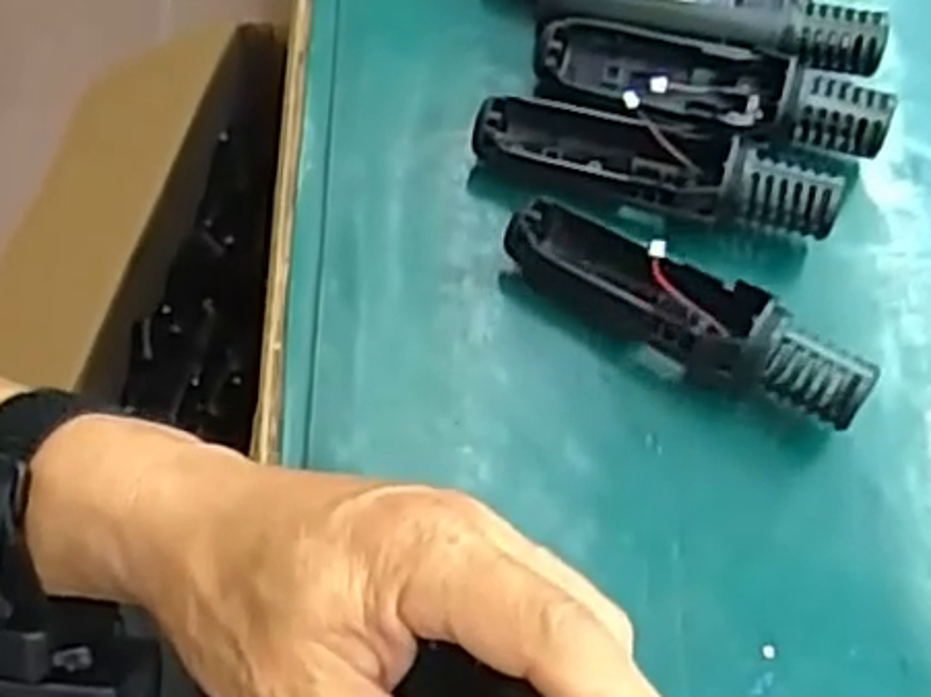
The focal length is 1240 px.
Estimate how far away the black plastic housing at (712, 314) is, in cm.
39.5
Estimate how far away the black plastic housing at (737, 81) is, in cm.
43.6
